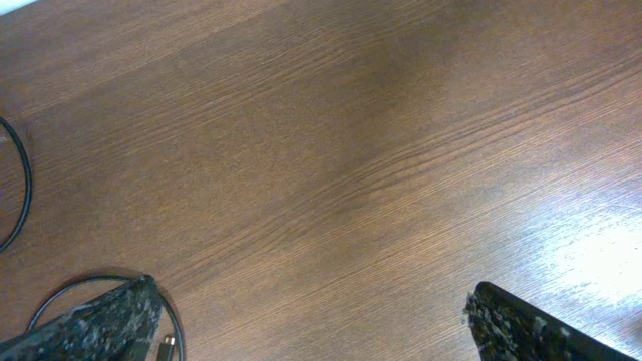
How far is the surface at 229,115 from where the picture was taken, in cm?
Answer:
The camera is 39.4 cm from the surface at 229,115.
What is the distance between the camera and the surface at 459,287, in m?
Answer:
0.358 m.
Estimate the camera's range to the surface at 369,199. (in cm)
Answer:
Roughly 37.4 cm from the viewpoint.
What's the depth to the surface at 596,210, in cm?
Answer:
Estimated at 36.6 cm.
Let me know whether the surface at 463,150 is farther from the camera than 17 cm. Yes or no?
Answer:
yes
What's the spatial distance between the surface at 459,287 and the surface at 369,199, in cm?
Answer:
It comes to 13.8 cm.
